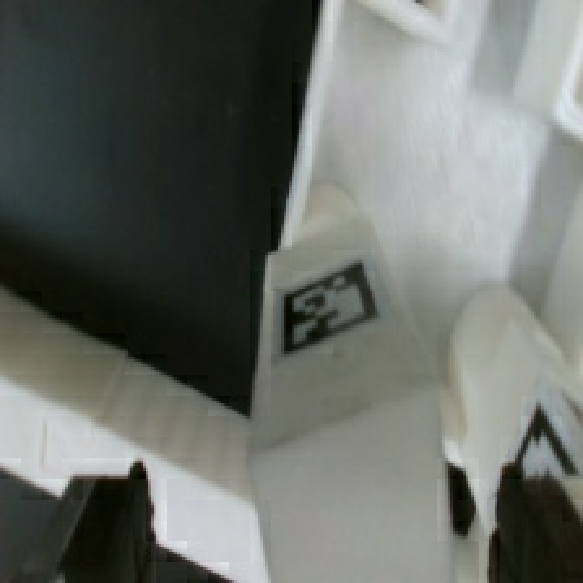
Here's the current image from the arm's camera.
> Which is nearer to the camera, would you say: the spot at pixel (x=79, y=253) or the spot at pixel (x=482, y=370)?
the spot at pixel (x=482, y=370)
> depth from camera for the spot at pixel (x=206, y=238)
0.154m
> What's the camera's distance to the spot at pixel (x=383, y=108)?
0.142m
